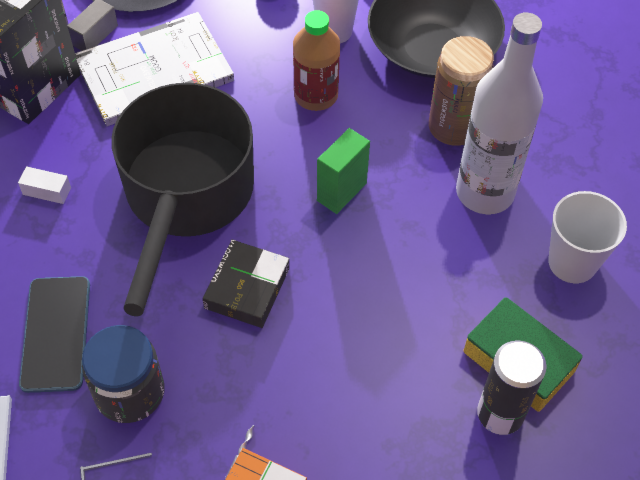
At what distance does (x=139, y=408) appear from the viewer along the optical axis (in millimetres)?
1139

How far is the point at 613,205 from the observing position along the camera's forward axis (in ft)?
4.005

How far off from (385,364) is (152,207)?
33.4 cm

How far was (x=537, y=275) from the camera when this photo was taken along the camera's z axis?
1.274 metres

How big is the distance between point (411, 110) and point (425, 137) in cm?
4.8

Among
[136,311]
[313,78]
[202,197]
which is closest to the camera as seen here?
[136,311]

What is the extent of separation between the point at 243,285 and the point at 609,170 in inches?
19.81

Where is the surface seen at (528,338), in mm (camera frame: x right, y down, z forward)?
(235, 111, 1183)

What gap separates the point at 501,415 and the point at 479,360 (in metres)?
0.096

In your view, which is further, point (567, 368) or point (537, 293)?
point (537, 293)

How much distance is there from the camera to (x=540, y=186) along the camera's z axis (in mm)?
1345

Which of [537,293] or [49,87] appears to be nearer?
[537,293]

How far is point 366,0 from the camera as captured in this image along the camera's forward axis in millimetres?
1518

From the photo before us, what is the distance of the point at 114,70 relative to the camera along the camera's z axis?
1.422 metres

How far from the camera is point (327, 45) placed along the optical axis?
4.329ft

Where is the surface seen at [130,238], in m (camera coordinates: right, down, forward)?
(-0.234, -0.002, 1.297)

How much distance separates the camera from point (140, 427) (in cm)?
116.5
